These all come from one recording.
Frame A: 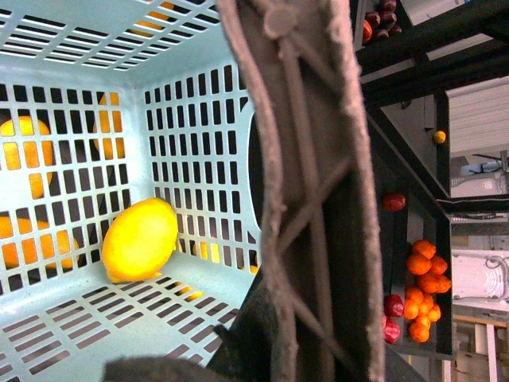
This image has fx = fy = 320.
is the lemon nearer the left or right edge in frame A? Left
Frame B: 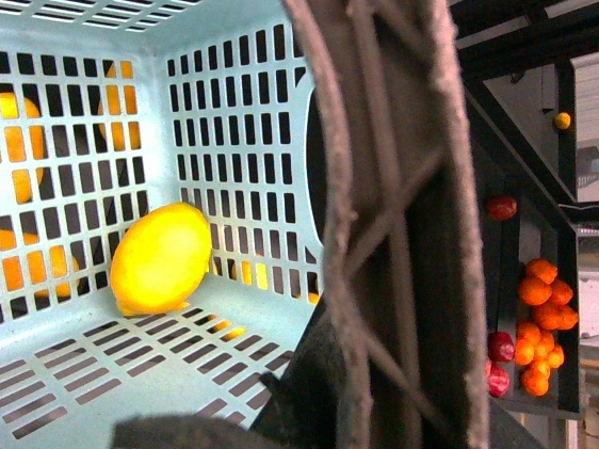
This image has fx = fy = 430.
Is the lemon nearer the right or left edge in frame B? Left
